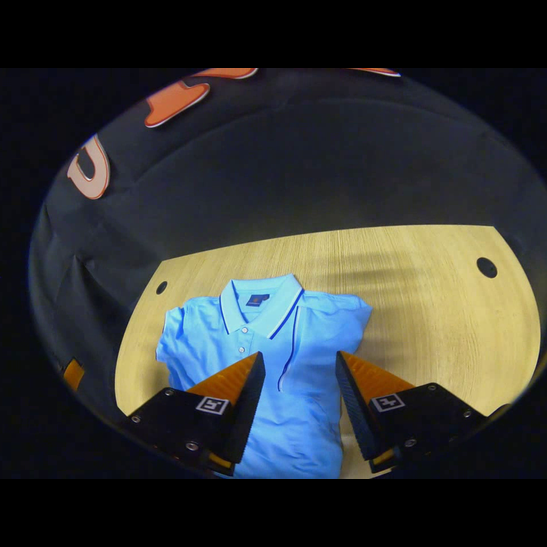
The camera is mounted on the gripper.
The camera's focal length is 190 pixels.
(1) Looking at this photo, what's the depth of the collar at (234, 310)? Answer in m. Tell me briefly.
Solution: From the lens, the collar at (234, 310) is about 0.326 m away.
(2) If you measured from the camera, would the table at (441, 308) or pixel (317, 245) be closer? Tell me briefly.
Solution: Of the table at (441, 308) and pixel (317, 245), nearest the camera position is the table at (441, 308).
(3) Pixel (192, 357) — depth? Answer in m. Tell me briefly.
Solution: From the viewpoint of this photo, pixel (192, 357) is 0.289 m away.
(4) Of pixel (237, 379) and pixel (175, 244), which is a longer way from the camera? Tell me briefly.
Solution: Between pixel (237, 379) and pixel (175, 244), the more distant from the lens is pixel (175, 244).
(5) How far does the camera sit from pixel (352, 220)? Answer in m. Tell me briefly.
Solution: From the viewpoint of this photo, pixel (352, 220) is 0.337 m away.
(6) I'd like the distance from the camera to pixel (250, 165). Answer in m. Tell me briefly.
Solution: Pixel (250, 165) sits 0.242 m from the camera.
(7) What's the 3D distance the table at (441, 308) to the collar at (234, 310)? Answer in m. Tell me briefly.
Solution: Straight-line distance, the table at (441, 308) to the collar at (234, 310): 0.352 m.
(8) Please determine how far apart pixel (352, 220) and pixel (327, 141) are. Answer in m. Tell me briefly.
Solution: distance from pixel (352, 220) to pixel (327, 141) is roughly 0.200 m
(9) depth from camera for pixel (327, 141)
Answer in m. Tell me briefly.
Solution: Pixel (327, 141) lies at roughly 0.181 m from the camera.
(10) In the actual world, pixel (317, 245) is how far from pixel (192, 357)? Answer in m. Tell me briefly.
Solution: The distance of pixel (317, 245) from pixel (192, 357) is about 0.358 m.
